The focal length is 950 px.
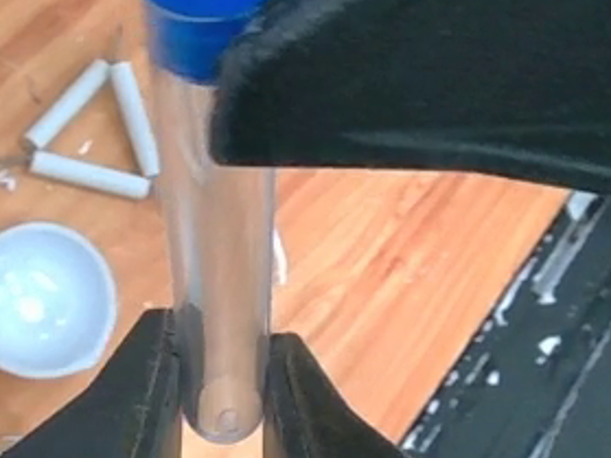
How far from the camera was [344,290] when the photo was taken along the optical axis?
48.3cm

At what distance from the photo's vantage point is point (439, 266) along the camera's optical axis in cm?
51.5

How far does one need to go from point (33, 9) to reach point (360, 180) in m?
0.19

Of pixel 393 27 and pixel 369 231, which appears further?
pixel 369 231

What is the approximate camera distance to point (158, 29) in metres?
0.08

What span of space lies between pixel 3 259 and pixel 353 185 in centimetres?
19.3

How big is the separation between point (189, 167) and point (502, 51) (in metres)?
0.03

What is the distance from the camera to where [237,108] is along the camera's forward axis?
85mm

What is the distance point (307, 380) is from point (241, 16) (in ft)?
0.16

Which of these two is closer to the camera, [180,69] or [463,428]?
[180,69]

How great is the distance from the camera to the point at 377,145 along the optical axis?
9.3cm

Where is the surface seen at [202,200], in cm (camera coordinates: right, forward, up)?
(-1.1, 9.9, 0.3)

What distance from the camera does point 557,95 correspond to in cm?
9.8

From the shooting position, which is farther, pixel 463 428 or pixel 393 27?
pixel 463 428

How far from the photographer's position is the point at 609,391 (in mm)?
545

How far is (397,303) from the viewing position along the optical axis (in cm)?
49.6

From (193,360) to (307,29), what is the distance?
0.191ft

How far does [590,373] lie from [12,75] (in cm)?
34.9

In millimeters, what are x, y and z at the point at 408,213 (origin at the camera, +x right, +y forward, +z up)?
(54, 513, 8)

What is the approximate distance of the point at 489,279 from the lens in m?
0.53

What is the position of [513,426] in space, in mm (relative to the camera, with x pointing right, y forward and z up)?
(109, 512, -104)
